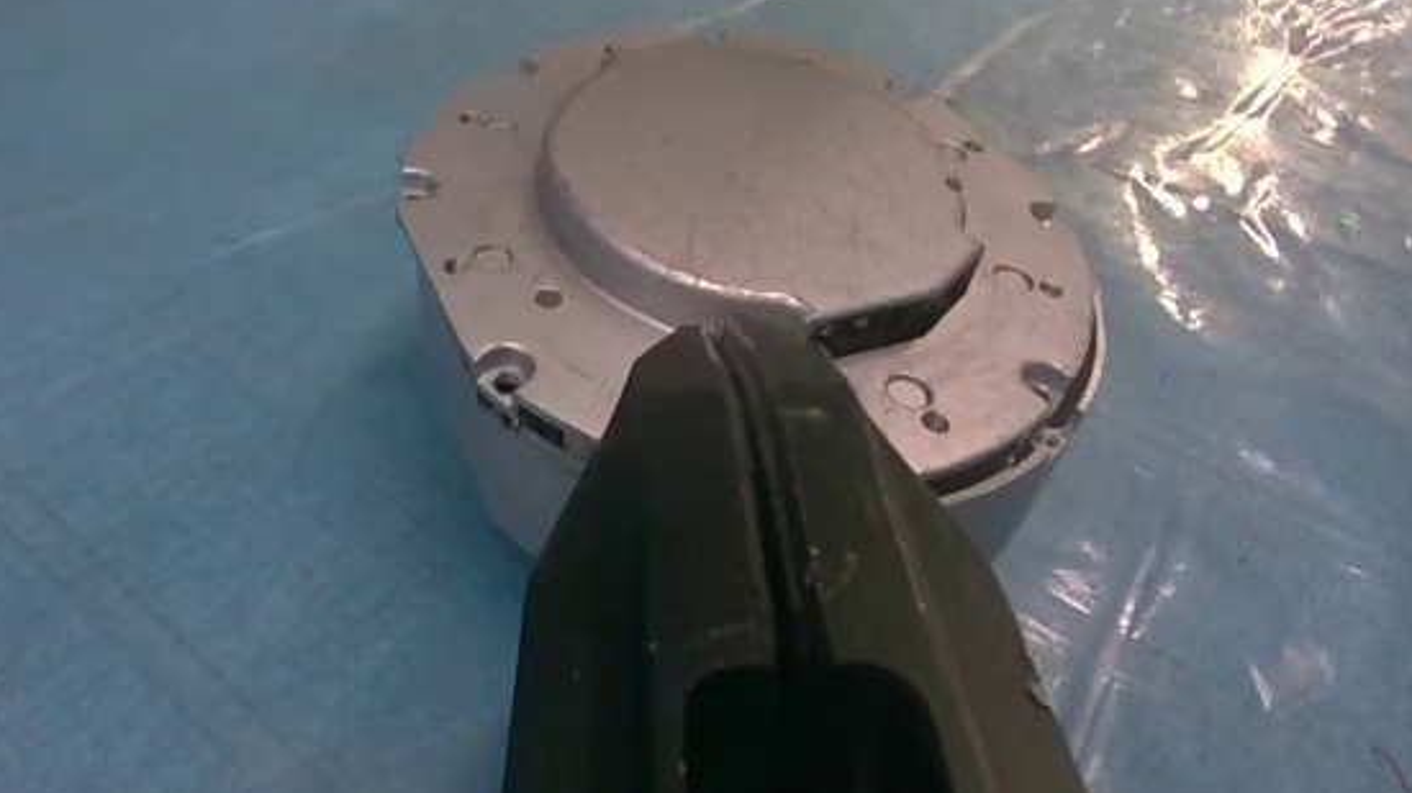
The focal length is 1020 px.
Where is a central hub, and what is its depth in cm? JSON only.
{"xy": [717, 178], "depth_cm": 12.7}
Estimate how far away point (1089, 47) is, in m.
0.265
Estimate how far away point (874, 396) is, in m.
0.109
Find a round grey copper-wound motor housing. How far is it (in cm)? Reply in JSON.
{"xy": [619, 191], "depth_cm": 12.4}
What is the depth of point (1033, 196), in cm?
13.5
